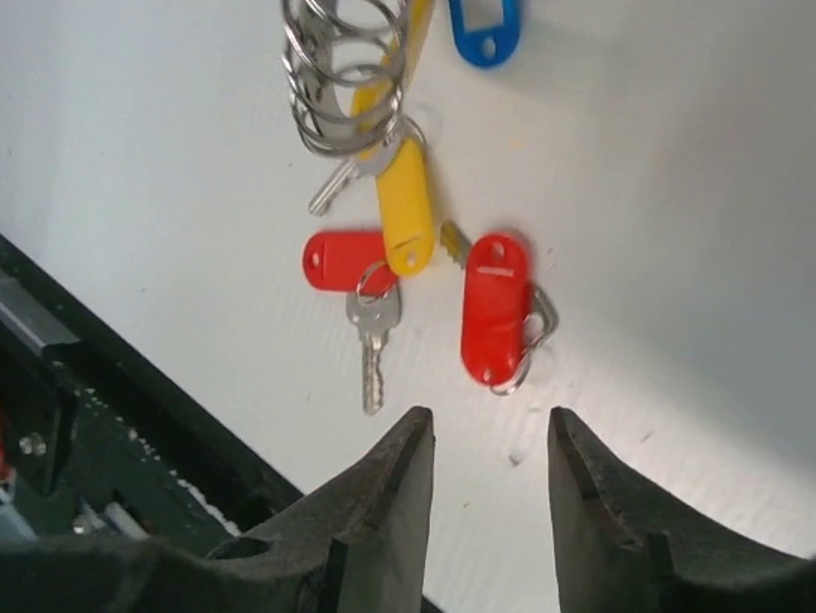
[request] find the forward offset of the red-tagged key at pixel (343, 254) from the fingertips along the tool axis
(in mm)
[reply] 95 millimeters
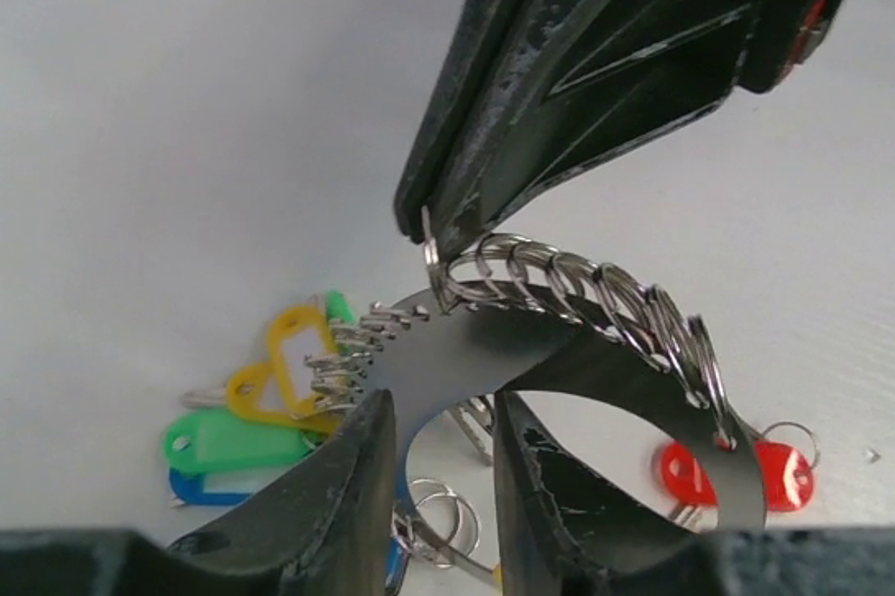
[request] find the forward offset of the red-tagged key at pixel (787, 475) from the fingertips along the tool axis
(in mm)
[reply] 23 millimeters
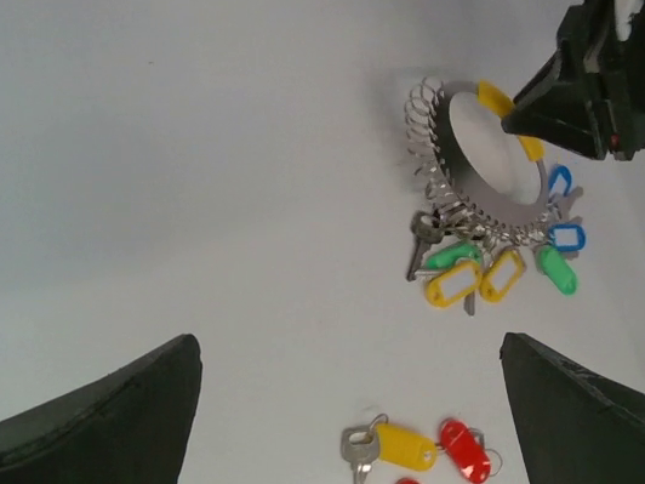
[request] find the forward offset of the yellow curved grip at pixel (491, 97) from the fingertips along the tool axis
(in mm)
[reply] 255 millimeters
